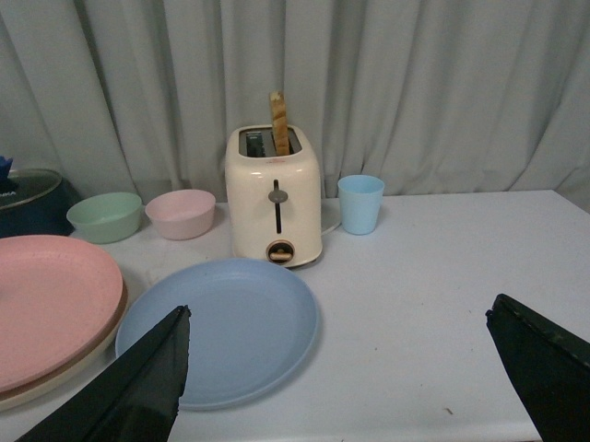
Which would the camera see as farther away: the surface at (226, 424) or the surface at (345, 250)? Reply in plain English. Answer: The surface at (345, 250), I'd say.
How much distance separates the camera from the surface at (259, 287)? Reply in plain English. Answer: The camera is 50.9 cm from the surface at (259, 287).
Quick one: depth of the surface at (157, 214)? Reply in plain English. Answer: That's 65.9 cm.
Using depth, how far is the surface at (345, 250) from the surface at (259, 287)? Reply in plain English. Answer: ~16.3 cm
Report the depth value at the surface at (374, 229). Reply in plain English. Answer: That's 65.1 cm.
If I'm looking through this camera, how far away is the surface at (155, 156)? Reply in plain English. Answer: It's roughly 67.3 cm from the lens.
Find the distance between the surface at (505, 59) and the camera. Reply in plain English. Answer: Approximately 60.5 cm.
